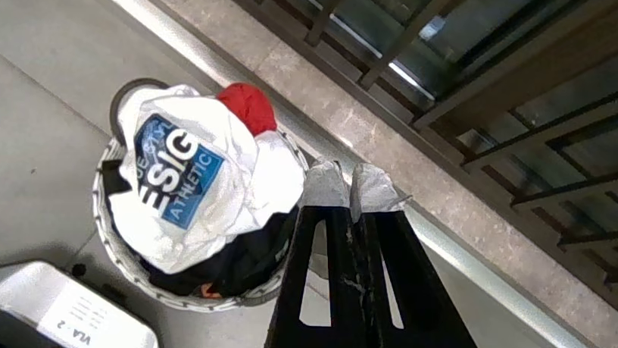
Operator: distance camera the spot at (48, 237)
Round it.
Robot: around 104 cm
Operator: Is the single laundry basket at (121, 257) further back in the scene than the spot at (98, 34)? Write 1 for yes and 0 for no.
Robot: 0
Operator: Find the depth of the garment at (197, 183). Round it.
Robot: around 70 cm
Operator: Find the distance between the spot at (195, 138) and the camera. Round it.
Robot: around 70 cm
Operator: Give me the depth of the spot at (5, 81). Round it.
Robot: around 105 cm
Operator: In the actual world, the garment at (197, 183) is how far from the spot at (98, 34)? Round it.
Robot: around 59 cm
